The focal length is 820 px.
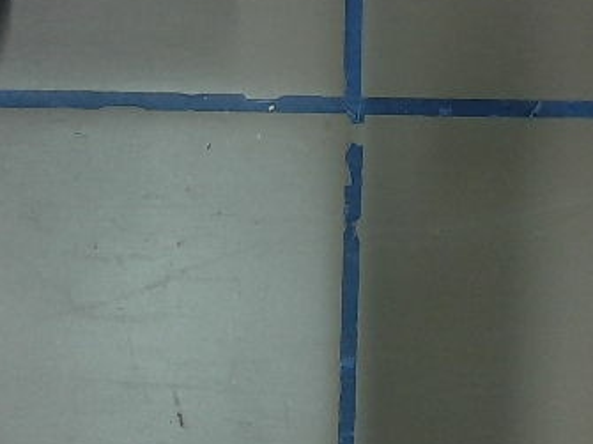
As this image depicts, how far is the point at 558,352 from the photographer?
49.8 centimetres

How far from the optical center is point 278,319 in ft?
1.638

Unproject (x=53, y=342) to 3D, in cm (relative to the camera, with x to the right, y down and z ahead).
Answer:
(-14.7, 7.3, 50.6)

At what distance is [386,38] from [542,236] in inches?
5.88

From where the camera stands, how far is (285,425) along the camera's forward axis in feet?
1.675

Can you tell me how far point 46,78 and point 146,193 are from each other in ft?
0.282

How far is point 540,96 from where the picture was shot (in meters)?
0.471

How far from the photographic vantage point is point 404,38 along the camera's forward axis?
0.469 meters

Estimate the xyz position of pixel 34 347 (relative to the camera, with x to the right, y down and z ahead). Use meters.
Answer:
(-0.159, 0.077, 0.506)

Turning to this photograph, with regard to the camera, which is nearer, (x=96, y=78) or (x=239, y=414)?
(x=96, y=78)

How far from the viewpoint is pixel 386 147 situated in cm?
48.0

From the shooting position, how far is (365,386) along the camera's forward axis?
505mm

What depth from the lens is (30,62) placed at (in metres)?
0.478

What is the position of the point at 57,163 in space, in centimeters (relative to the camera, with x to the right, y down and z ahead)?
(-14.0, -3.4, 48.7)

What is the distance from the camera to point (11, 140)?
0.486 m

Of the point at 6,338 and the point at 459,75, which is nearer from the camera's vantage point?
the point at 459,75

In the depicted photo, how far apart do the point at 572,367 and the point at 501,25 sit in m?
0.211

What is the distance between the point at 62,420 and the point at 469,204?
28.3 cm

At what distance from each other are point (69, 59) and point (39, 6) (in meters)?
0.033

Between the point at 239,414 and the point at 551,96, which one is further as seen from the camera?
the point at 239,414

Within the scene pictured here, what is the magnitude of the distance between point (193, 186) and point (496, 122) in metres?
0.181
